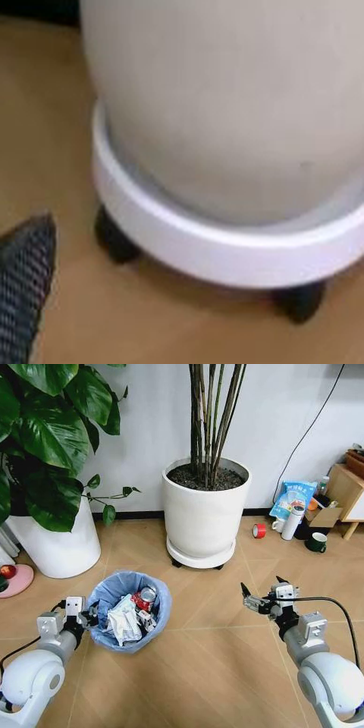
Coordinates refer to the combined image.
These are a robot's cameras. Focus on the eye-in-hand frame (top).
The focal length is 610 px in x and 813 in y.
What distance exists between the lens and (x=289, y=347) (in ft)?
2.24

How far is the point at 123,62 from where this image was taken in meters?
0.61

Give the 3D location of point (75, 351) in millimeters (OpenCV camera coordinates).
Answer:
(-114, 141, 677)

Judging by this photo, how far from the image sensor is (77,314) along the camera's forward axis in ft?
2.34

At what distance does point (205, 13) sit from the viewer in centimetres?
53.1

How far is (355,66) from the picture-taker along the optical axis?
0.56 m

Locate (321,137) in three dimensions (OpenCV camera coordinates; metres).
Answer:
(0.138, -0.032, 0.581)

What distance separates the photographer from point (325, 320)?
0.71 meters

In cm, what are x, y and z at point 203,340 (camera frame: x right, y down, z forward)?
(2.7, 13.7, 68.9)

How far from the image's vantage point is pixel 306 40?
0.53m

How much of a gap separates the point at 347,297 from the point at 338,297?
0.48 inches

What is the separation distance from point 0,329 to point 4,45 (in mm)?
1089

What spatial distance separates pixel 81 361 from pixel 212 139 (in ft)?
0.79

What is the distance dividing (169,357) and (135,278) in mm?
105

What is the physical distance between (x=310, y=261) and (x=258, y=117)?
0.15 metres

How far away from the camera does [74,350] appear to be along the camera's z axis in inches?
26.67

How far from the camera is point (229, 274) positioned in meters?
0.64

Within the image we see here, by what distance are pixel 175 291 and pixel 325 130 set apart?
0.843ft
